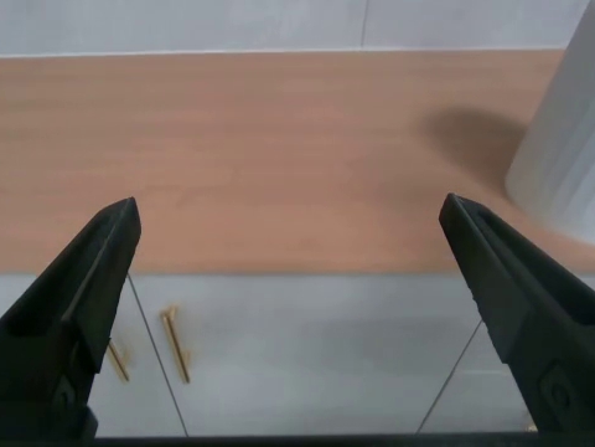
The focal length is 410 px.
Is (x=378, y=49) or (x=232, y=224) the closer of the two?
(x=232, y=224)

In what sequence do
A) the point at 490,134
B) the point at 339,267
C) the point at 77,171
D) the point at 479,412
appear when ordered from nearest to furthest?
the point at 339,267 → the point at 77,171 → the point at 490,134 → the point at 479,412

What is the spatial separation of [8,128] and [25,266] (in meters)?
0.32

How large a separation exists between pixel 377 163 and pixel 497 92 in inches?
12.94

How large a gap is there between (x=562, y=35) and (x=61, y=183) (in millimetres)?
974

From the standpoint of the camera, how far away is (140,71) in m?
0.74

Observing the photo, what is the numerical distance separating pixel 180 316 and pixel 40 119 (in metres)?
0.40

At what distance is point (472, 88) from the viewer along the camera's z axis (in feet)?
2.35

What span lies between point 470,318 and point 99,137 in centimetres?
54.0

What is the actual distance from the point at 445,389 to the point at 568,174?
387mm

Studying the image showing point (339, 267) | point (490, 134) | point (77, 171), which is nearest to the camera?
point (339, 267)

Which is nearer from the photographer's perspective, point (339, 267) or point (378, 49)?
point (339, 267)

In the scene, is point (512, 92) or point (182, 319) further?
point (512, 92)

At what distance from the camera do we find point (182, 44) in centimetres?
81.5

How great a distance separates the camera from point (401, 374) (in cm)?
59.6

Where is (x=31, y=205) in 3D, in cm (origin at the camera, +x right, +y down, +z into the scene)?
(-30.4, -2.1, 44.0)

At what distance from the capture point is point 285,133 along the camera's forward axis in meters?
0.58

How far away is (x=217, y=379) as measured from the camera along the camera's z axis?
22.47 inches

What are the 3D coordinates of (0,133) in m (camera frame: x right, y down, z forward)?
(-0.435, -0.132, 0.560)

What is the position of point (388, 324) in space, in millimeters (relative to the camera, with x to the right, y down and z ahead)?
(106, 119, 489)

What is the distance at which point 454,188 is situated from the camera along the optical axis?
493 mm

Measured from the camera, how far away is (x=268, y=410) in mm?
674

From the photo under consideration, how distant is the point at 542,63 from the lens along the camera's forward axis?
82.5cm
